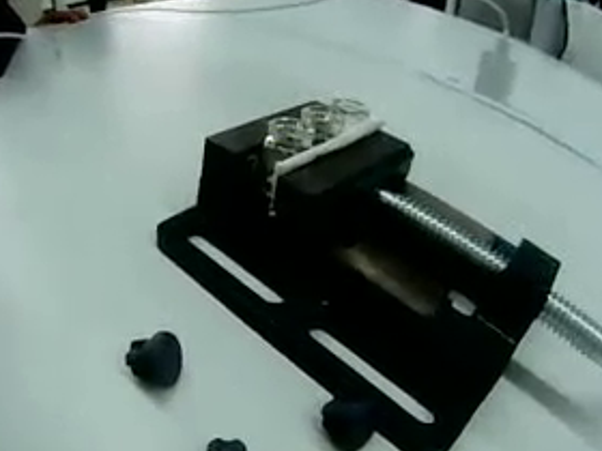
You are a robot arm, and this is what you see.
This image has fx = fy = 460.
The Euclidean distance from the vise near (407, 297) to the vials near (312, 129) measures 8.5 centimeters.
The range from the camera to the vise near (407, 297) is 15.9 centimeters.
The Euclidean distance from the surface at (233, 9) to the surface at (484, 78) measures 38.4 centimeters.
From the viewpoint of this photo, the vials near (312, 129) is 19.9 centimeters away.
For the surface at (166, 31) versus the surface at (222, 254), the deeper object is the surface at (166, 31).
In the real scene, the surface at (72, 220) and the surface at (222, 254) are separated by 7.9 centimeters, point to point.
Given the surface at (484, 78) and the surface at (233, 9), the farther one from the lens is the surface at (233, 9).
